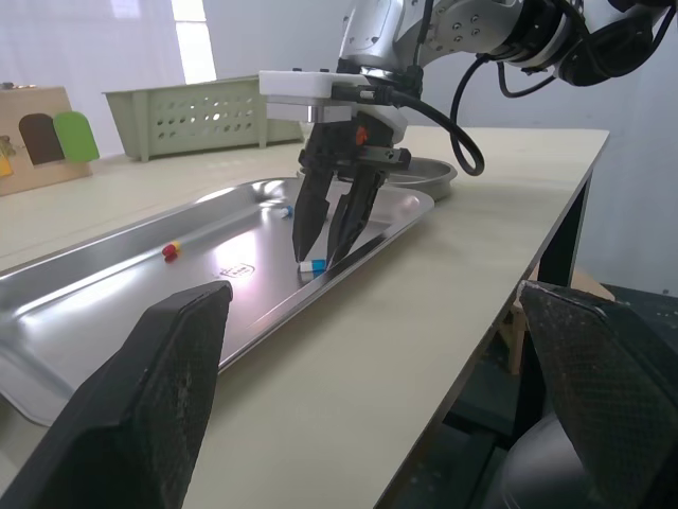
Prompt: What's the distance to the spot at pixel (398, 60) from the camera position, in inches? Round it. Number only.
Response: 11

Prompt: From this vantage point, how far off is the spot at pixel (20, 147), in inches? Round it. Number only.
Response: 23

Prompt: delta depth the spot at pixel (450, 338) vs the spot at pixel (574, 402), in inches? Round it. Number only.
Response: 5

